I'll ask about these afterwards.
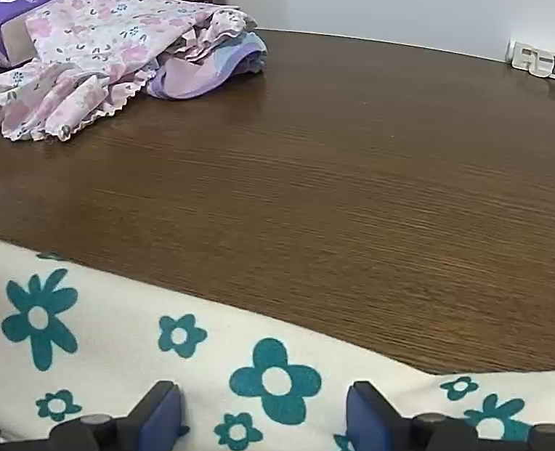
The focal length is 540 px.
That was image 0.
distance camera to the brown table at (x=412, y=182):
30.9 cm
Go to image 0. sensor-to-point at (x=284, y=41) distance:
59.5 cm
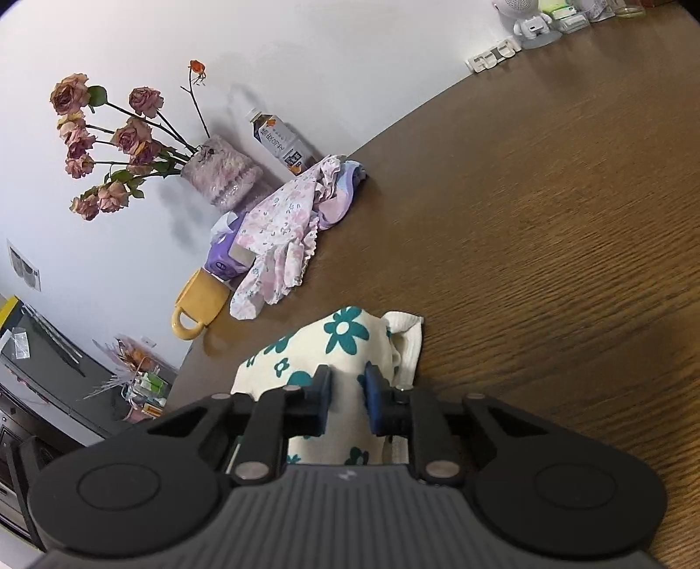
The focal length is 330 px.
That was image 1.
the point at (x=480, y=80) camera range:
42.0 cm
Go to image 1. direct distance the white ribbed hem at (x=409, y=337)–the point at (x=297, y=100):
59.6 cm
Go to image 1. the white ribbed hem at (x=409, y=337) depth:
19.3 cm
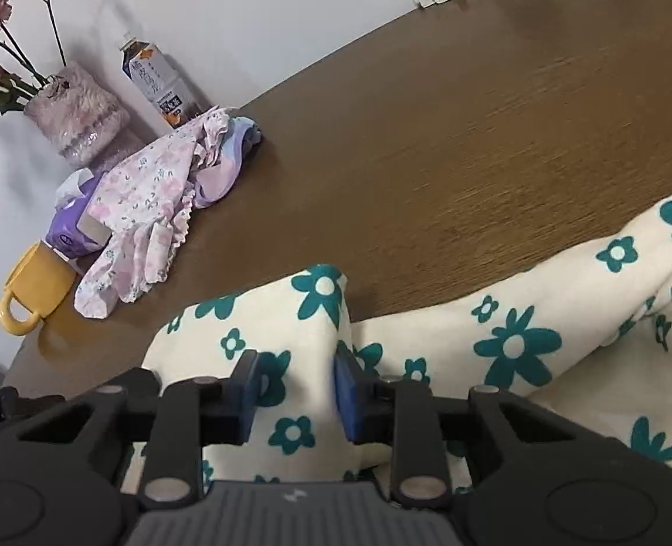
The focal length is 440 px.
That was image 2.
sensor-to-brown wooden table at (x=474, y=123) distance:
27.6 cm
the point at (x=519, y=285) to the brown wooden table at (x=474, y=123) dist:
16.3 cm
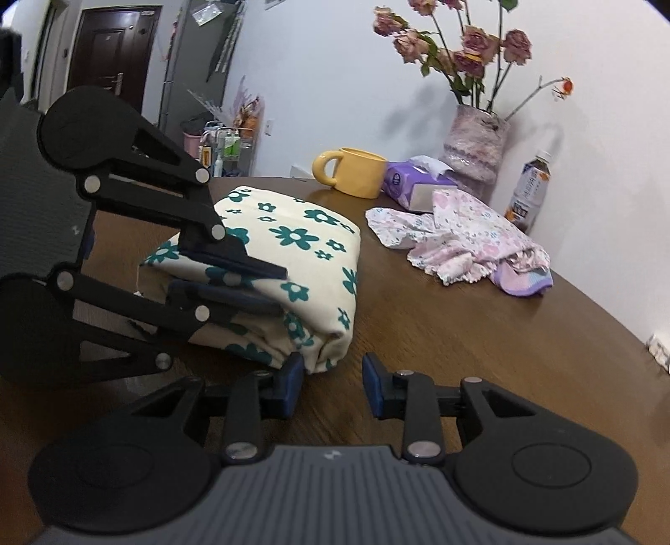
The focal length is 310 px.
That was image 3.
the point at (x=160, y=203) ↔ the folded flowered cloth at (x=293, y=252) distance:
8.5 cm
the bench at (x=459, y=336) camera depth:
25.9 cm
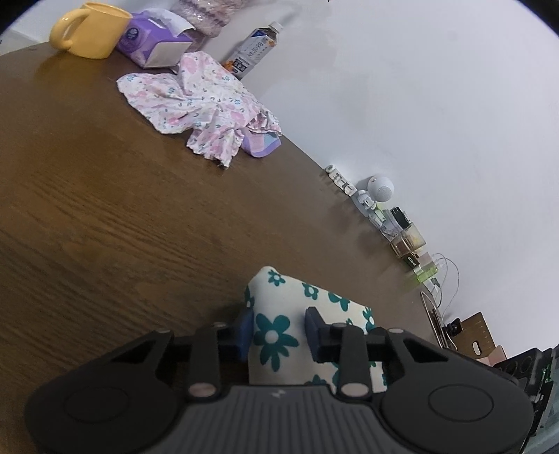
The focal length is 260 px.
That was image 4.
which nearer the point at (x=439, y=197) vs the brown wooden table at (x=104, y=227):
the brown wooden table at (x=104, y=227)
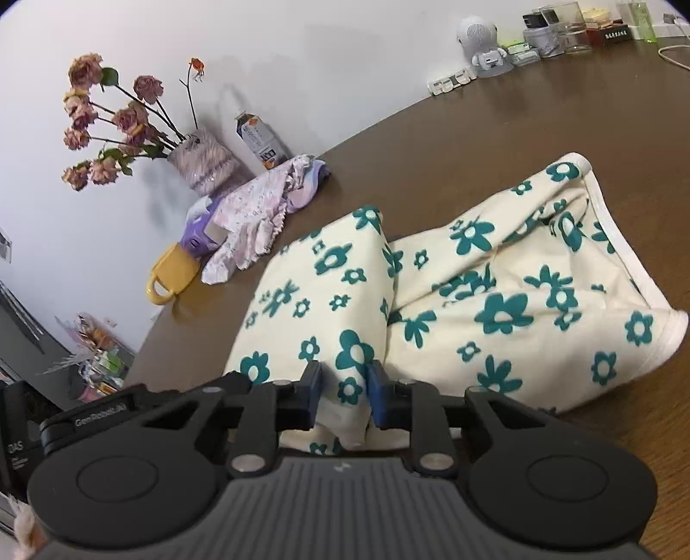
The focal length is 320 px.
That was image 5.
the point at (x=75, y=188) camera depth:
58.3 cm
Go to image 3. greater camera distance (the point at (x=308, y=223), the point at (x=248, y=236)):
the point at (x=308, y=223)
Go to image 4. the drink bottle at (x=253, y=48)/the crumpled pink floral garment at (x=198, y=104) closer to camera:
the crumpled pink floral garment
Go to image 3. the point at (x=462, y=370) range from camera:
22.0 cm
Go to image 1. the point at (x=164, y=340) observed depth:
149.2 cm
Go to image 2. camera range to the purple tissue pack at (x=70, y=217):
54.3 cm
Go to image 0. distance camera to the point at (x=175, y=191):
29.4 cm
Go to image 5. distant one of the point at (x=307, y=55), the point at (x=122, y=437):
the point at (x=307, y=55)
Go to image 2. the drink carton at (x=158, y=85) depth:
56.9 cm
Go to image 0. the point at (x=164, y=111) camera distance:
40.0 cm
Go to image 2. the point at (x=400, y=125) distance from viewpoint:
33.0 cm
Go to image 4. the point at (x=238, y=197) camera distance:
29.2 cm
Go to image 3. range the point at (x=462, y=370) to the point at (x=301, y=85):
148.9 cm
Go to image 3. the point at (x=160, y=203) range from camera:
11.5 cm
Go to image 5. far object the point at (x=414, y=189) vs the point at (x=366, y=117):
the point at (x=366, y=117)
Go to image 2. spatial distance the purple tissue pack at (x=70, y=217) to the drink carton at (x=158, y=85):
23.6 cm
